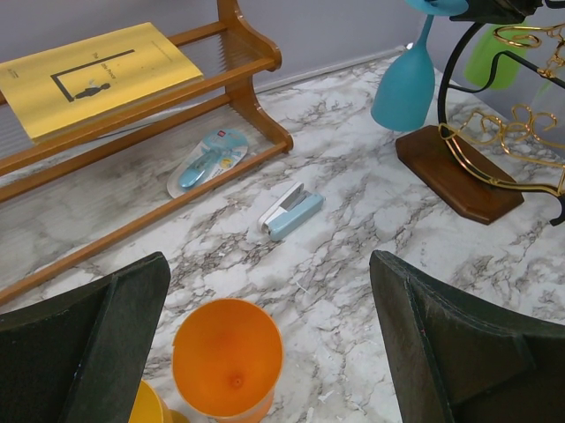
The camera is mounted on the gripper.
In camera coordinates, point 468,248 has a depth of 20.1 inches.
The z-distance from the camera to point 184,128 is 24.6 inches.
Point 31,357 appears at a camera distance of 2.7 inches.
